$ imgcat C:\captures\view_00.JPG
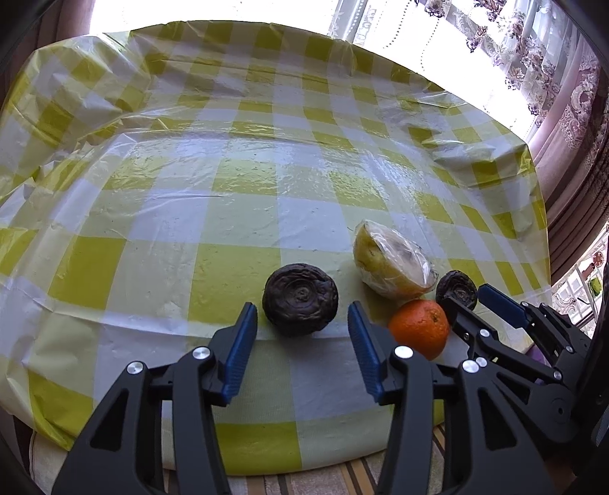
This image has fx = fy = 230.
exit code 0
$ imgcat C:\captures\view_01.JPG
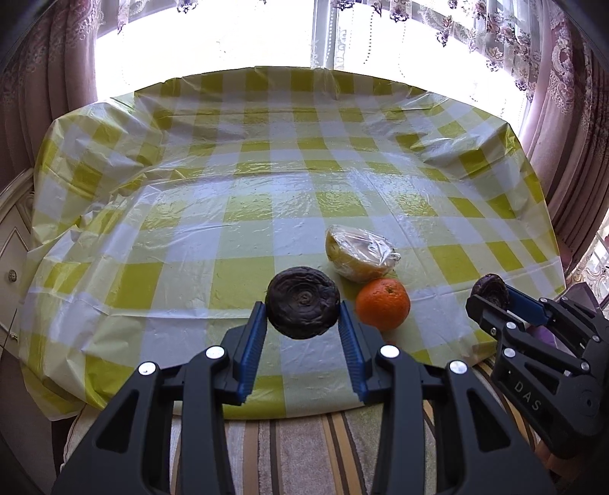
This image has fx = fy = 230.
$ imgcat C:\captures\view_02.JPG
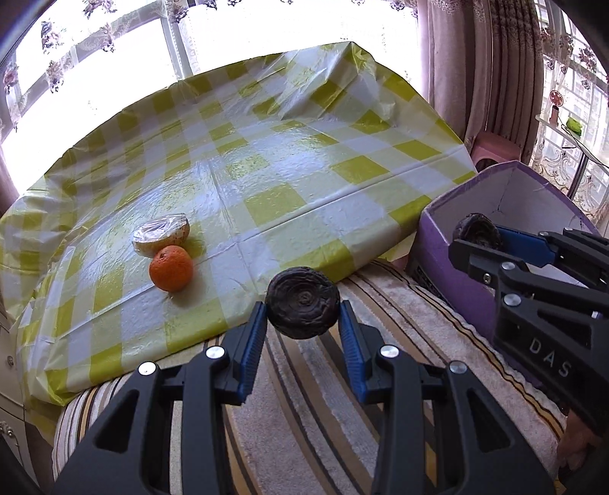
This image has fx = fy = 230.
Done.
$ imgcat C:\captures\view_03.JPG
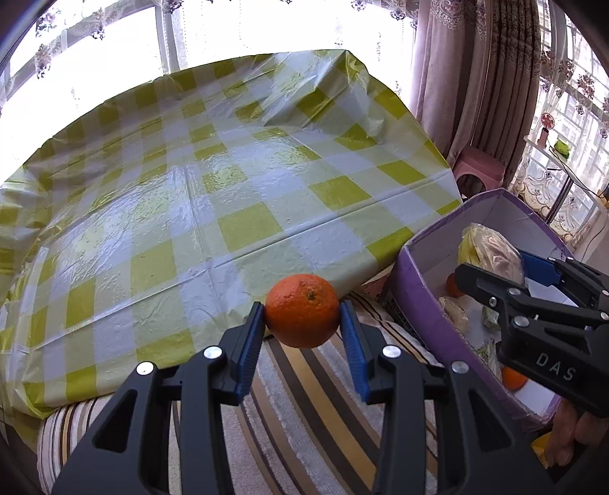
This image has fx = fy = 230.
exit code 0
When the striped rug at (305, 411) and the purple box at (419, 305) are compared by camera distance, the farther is the purple box.
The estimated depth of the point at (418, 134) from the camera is 31.3 cm.
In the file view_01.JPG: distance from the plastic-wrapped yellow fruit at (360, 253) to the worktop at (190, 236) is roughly 17.7 cm
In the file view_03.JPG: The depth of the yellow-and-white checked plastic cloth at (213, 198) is 27.1 cm.
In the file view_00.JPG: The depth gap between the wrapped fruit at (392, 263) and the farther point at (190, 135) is 10.7 cm.
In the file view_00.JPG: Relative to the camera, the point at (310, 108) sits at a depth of 37.4 cm.
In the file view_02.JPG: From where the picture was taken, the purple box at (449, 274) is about 17.5 cm away.
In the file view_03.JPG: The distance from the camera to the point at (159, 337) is 15.6 cm.
